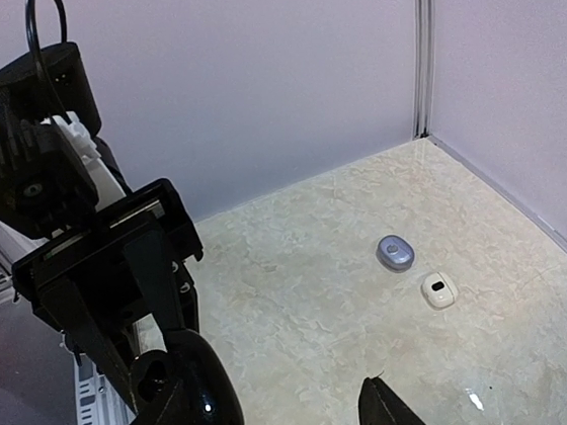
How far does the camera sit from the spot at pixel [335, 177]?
I'd say 28 inches.
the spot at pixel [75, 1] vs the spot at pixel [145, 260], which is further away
The spot at pixel [75, 1] is the more distant one.
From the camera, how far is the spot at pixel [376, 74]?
The camera is 27 inches from the spot at pixel [376, 74].
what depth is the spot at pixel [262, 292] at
The depth is 20 inches.
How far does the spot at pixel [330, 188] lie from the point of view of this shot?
Roughly 27 inches from the viewpoint.
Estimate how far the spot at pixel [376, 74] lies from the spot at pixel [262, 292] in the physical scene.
It's about 20 inches.
